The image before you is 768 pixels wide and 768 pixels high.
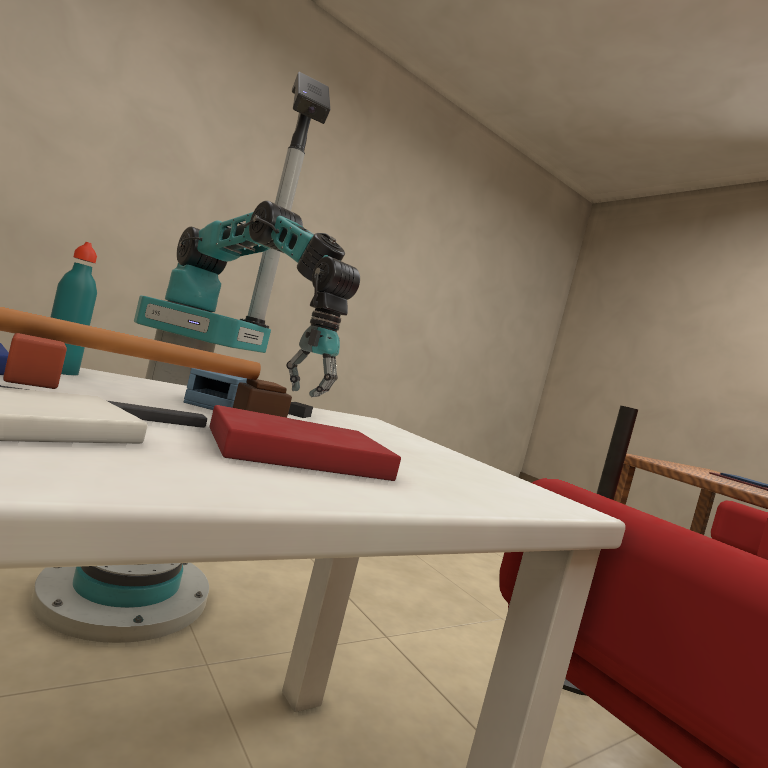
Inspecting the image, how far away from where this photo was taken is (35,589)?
4.491 feet

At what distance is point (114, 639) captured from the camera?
1303 millimetres

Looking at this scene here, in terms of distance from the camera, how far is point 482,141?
14.763 ft

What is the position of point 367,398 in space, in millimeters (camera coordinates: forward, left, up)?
(4279, 142, -125)

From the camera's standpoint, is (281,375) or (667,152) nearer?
(281,375)

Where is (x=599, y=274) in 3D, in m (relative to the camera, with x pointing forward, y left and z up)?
(5.312, -2.308, 1.173)

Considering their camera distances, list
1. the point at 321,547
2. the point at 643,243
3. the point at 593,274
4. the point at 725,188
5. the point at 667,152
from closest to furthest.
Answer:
the point at 321,547 → the point at 667,152 → the point at 725,188 → the point at 643,243 → the point at 593,274

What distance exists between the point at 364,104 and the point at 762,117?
2.82 m

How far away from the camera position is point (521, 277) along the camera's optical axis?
510.0 centimetres

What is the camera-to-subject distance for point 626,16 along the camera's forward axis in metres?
2.90

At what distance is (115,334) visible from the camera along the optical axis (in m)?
0.65

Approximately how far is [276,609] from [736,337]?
433.3 cm

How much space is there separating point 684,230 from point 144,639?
17.330 feet

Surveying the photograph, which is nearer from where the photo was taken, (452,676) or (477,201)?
(452,676)

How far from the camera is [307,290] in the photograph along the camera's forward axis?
3.79 metres

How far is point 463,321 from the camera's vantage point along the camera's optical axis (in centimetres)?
475.3

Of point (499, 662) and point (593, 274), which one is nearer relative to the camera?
point (499, 662)

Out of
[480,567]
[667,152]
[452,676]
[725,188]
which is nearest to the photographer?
[452,676]

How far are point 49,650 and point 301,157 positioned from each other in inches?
58.26

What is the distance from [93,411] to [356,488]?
28.4cm

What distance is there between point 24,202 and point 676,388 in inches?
199.36

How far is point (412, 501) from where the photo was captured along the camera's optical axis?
56.3 cm

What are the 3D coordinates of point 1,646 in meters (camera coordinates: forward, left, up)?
(1.193, 0.920, -0.631)
